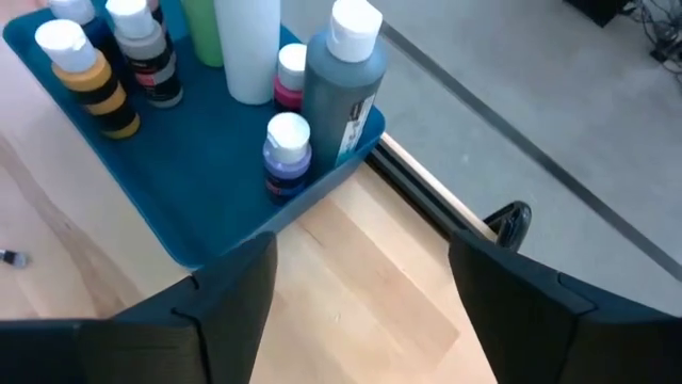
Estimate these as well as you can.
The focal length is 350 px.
[request] If you had to move the tall green bottle at [199, 27] by hand to line it up with the gripper, which sideways direction in the image would you move it?
[reply] right
[request] The yellow bottle at [81, 68] stays put; if you carried the small purple bottle at [288, 147] there, would you move it right or left across the image?
[reply] left
[request] To put the tall green bottle at [199, 27] where the tall grey bottle at [346, 60] is, should it go right or left in the photo?
[reply] right
